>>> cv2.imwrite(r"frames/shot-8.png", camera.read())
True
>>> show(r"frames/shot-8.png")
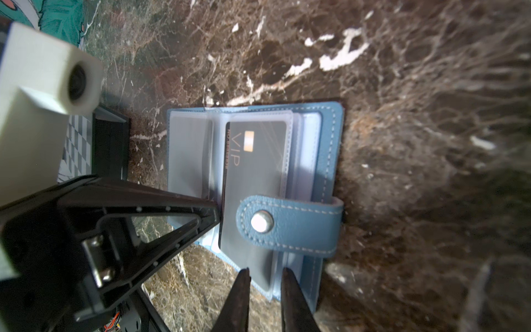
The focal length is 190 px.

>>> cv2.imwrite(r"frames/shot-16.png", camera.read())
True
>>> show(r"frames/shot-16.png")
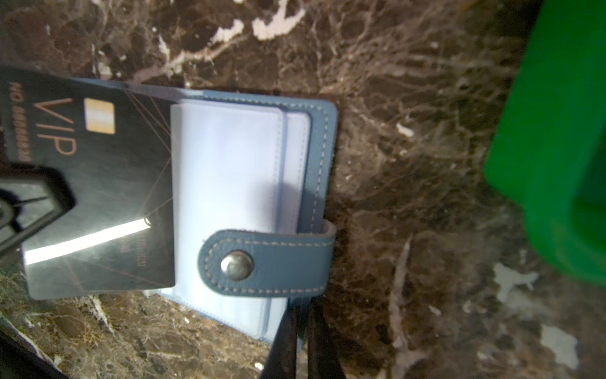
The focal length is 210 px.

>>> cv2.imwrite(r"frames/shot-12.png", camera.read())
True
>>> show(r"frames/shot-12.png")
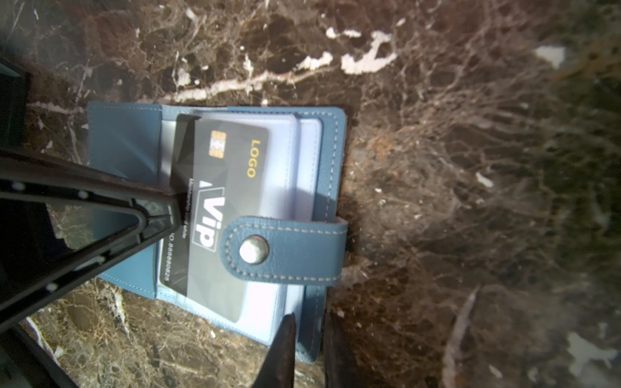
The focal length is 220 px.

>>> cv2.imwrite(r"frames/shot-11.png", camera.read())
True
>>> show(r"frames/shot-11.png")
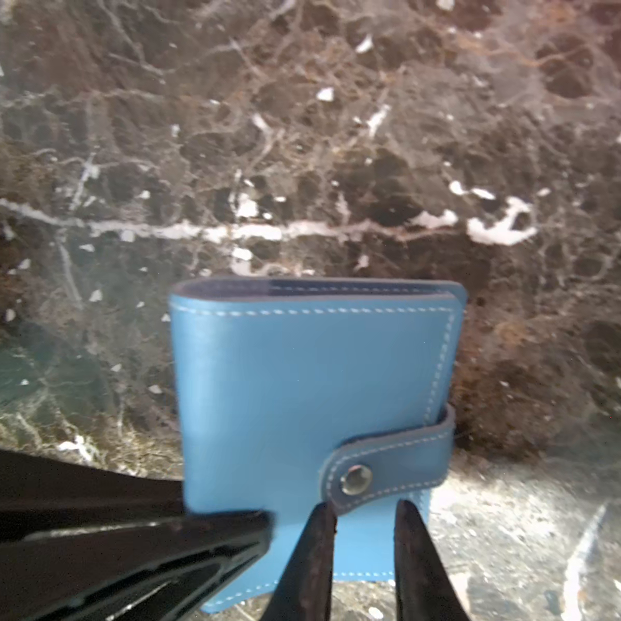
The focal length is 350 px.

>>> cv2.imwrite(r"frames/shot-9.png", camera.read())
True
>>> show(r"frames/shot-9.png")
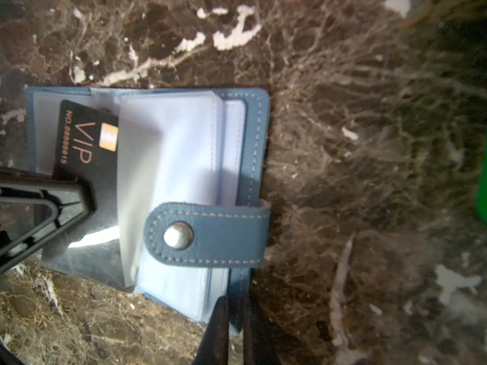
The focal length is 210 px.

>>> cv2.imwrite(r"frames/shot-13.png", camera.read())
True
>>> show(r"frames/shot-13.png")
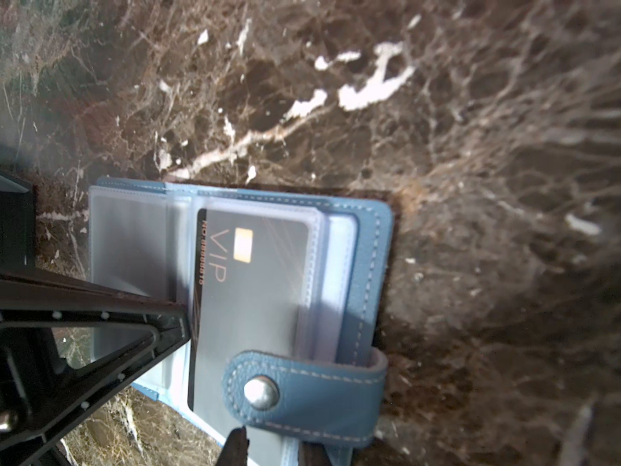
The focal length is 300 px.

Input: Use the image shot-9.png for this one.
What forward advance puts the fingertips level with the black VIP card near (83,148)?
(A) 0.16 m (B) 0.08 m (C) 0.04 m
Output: (C) 0.04 m
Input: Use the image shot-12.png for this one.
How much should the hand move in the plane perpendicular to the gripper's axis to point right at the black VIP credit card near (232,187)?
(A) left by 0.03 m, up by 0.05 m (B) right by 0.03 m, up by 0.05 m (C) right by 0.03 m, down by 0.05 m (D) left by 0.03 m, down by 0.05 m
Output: (A) left by 0.03 m, up by 0.05 m
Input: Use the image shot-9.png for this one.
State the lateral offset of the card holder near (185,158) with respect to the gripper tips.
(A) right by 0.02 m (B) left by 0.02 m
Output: (B) left by 0.02 m
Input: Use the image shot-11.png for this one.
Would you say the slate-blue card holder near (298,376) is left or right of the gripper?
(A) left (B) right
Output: (A) left
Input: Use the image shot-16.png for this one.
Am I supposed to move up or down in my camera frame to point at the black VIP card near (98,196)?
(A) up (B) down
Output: (A) up
